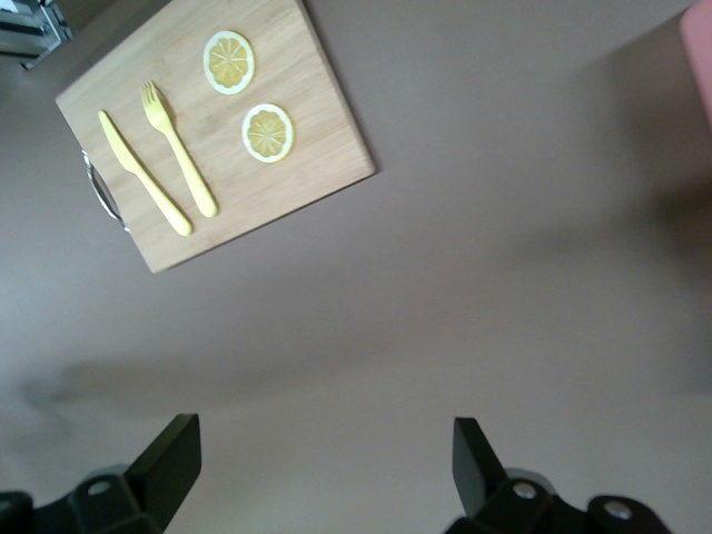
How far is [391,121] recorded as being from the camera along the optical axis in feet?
1.378

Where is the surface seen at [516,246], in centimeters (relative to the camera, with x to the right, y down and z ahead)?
(15.6, -2.2, 42.4)

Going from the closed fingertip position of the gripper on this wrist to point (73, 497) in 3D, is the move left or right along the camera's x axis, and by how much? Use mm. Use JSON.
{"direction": "left", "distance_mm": 57}

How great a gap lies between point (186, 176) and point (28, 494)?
0.859m

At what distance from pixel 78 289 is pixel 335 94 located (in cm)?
49.3

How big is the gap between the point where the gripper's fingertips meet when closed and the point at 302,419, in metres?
0.455

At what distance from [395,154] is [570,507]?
36.8 cm

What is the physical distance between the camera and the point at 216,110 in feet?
1.492

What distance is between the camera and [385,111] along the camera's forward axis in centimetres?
41.8

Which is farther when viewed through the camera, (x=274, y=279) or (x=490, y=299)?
(x=274, y=279)

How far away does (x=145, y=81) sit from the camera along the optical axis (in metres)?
0.470

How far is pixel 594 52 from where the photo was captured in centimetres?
35.2

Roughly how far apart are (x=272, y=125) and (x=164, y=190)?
0.169 metres

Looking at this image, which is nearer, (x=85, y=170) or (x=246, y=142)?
(x=246, y=142)

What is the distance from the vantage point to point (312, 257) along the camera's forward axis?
0.498 metres

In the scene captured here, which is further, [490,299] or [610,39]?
[490,299]

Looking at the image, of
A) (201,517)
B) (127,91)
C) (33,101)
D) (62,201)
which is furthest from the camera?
(201,517)

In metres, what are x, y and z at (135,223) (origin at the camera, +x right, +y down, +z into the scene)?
(-0.284, -0.058, 0.544)

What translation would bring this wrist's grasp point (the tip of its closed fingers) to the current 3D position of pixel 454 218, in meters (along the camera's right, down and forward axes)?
(0.107, -0.110, 0.270)

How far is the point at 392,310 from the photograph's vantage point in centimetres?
49.0

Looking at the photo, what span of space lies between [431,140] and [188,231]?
1.000ft

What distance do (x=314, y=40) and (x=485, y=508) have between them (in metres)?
0.413

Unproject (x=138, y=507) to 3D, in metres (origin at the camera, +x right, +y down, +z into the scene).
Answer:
(-0.053, 0.058, 0.103)

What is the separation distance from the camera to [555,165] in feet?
1.276

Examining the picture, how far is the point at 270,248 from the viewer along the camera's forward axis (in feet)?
1.674

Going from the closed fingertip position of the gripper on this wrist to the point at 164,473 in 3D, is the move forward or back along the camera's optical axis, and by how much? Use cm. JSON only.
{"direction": "back", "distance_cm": 4.3}

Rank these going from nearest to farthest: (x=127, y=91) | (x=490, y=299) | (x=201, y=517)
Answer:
(x=490, y=299), (x=127, y=91), (x=201, y=517)
